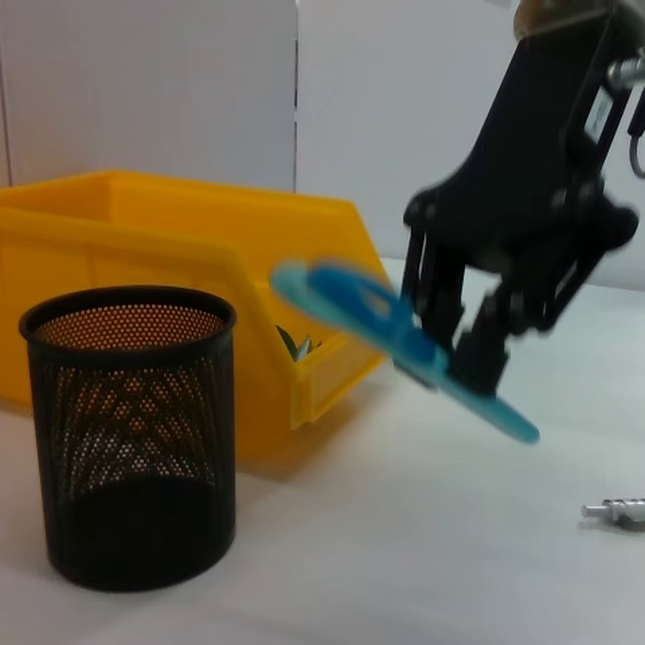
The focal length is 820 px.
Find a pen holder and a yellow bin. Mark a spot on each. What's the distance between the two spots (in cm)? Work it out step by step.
Pen holder: at (131, 362), depth: about 29.5 cm
Yellow bin: at (46, 241), depth: about 42.4 cm
Gap in the image plane: about 10.1 cm
Depth gap = 42.4 - 29.5 = 12.9 cm
Distance = sqrt(gap in the image plane^2 + depth gap^2) = sqrt(10.1^2 + 12.9^2) = 16.4 cm
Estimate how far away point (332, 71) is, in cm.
81.7
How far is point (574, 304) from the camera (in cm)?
73.1
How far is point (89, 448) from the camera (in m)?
0.309
